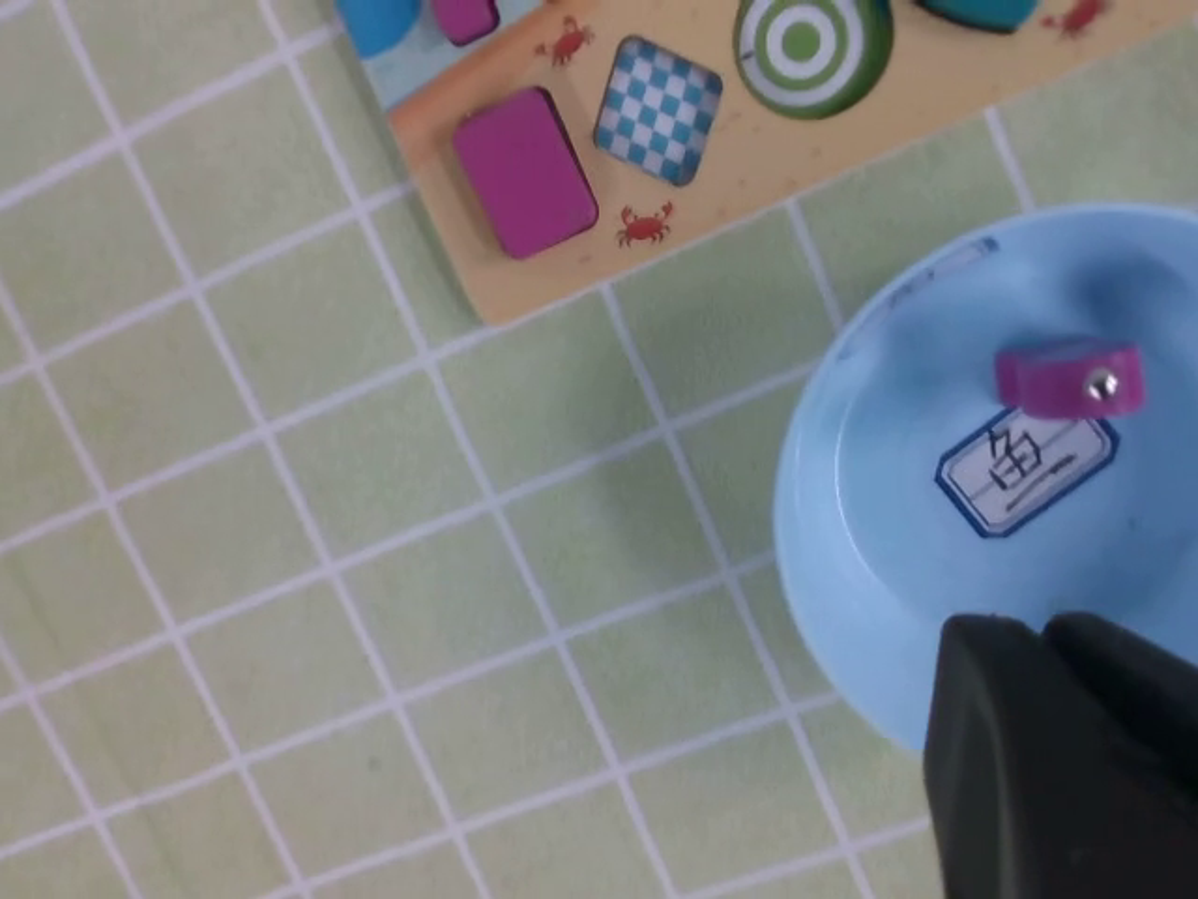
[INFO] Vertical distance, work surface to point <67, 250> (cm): 0.0
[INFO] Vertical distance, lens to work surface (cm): 27.6
